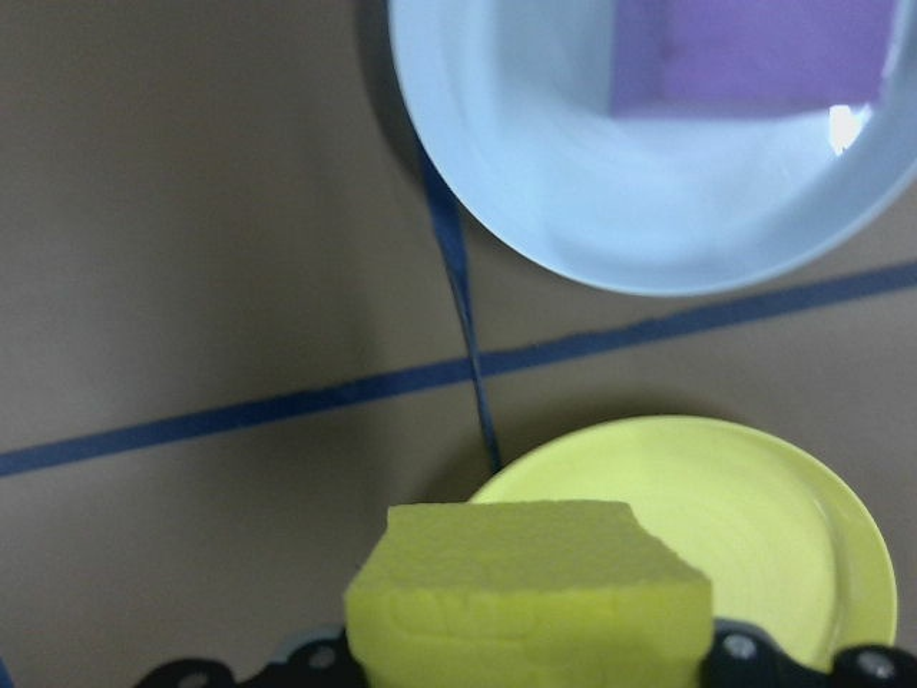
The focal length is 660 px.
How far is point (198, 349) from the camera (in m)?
0.26
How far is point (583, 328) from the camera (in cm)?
25.1
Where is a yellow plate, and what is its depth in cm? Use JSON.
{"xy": [788, 545], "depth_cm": 27.0}
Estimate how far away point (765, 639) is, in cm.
11.3
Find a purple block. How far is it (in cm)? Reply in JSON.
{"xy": [689, 56], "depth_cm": 17.4}
